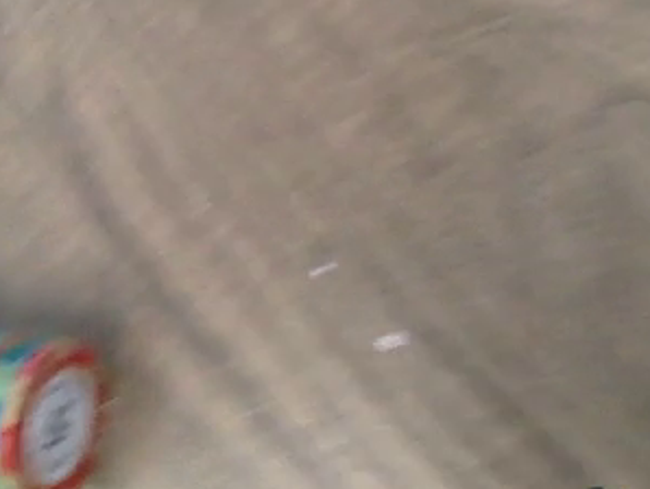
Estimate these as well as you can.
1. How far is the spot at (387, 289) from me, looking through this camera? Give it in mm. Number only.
204
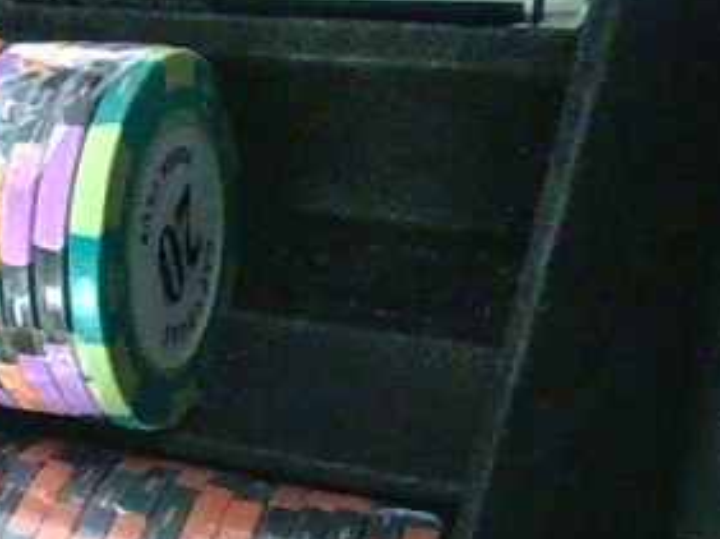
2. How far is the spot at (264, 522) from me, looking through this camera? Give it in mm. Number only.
91
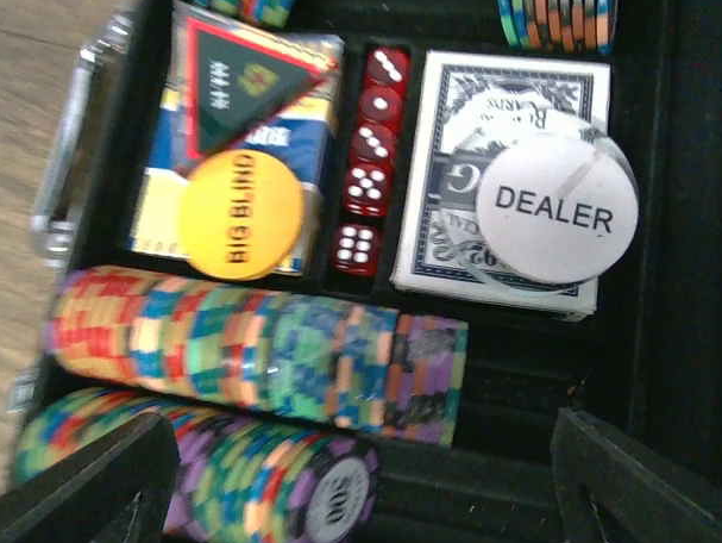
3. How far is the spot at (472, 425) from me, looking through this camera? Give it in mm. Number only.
164
